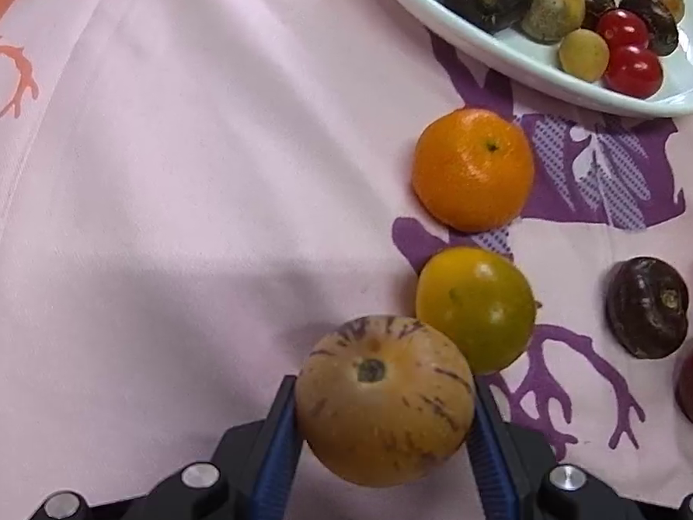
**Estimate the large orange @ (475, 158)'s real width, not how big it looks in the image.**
1.7 in.

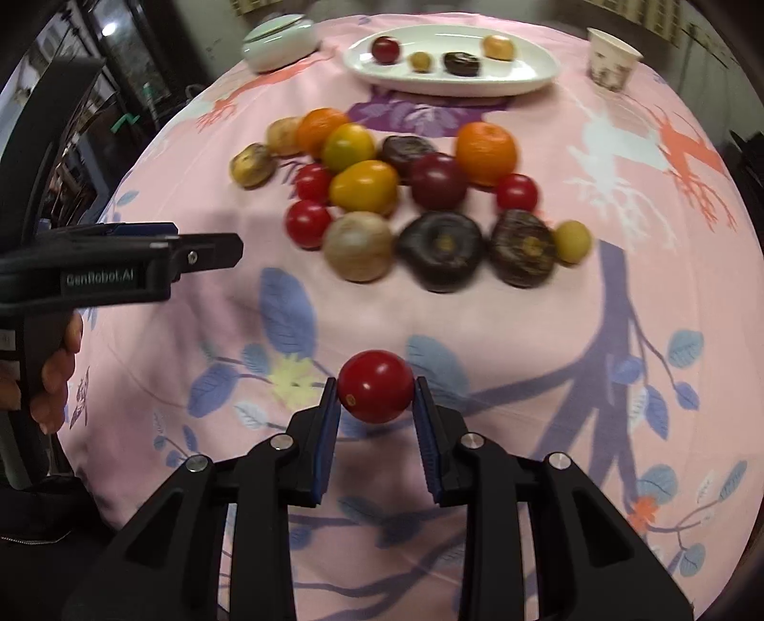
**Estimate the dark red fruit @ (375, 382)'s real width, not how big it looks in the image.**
1.2 in.

